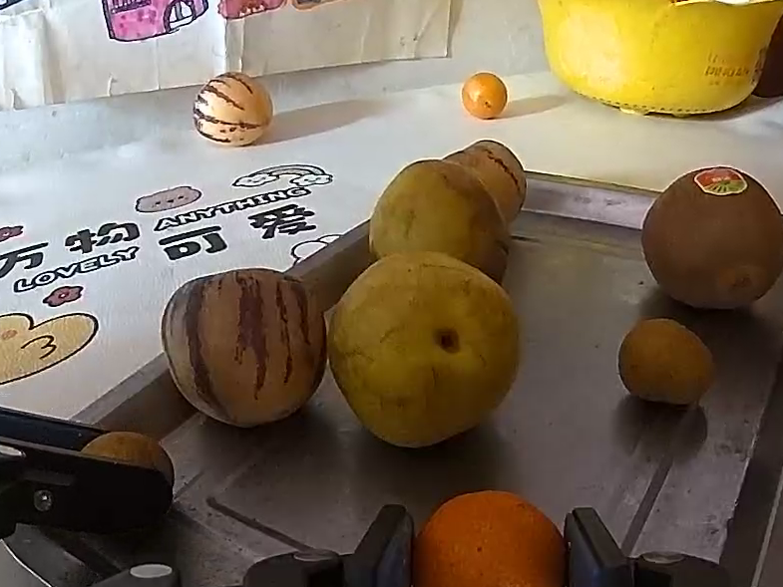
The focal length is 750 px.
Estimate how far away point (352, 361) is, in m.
0.19
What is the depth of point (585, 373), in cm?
25.0
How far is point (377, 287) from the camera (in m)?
0.20
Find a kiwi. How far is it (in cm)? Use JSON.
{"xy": [717, 237], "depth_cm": 25.6}
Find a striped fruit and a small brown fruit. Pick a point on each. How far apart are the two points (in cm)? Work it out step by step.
Striped fruit: at (233, 108), depth ≈ 44.1 cm
Small brown fruit: at (665, 362), depth ≈ 22.1 cm
Gap across the image ≈ 26.8 cm
Depth gap = 44.1 - 22.1 = 22.0 cm
Total distance = sqrt(gap across the image^2 + depth gap^2) = sqrt(26.8^2 + 22.0^2) = 34.7 cm
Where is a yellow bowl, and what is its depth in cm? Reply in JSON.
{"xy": [665, 56], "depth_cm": 47.4}
